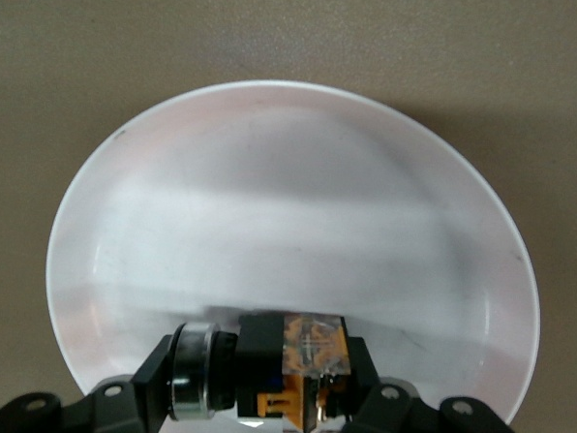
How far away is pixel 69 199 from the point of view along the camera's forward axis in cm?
14.1

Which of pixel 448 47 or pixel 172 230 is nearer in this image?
pixel 448 47

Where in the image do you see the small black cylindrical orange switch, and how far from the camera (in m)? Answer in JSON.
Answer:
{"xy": [279, 371], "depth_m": 0.124}

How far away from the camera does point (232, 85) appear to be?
12.2 cm

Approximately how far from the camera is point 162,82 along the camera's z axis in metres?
0.139

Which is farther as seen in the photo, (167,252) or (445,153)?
(167,252)

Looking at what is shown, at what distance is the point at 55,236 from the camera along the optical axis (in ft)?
0.481

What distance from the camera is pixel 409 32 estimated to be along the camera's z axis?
12.1 cm

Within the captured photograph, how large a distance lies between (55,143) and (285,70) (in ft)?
0.328

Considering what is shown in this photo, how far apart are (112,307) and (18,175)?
70 mm

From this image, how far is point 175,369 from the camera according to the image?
128 millimetres

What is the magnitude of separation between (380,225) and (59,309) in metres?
0.137

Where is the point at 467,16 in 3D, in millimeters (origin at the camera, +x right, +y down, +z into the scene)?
(56, -63, 117)

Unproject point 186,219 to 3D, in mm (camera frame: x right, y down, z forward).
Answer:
(-41, 1, 151)

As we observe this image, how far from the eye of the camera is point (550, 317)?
0.142m

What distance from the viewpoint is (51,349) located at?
189 millimetres

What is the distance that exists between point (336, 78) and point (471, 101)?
4.6 centimetres

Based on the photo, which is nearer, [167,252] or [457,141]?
[457,141]
